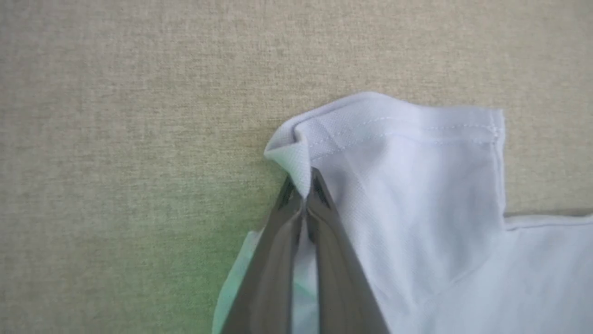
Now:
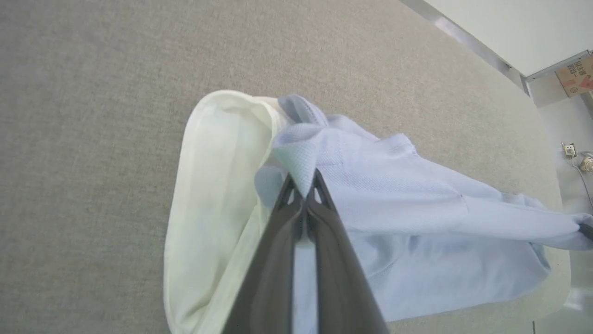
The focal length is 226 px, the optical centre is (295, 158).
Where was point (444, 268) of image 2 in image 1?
out of view
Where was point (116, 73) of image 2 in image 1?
out of view
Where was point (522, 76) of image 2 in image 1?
out of view
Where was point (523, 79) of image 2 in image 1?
out of view
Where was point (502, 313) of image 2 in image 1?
out of view
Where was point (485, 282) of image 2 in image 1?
out of view
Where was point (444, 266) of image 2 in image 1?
out of view
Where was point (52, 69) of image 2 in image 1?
out of view
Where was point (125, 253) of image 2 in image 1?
out of view
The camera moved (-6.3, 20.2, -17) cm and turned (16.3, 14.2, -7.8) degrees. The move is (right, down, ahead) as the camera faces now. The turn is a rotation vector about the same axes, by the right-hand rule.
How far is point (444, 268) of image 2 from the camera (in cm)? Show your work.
Same point in image 1: out of view, so can't triangulate
Estimated depth ≈ 25.0 cm
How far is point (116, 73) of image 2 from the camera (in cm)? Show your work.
Same point in image 1: out of view, so can't triangulate
Estimated depth ≈ 16.0 cm
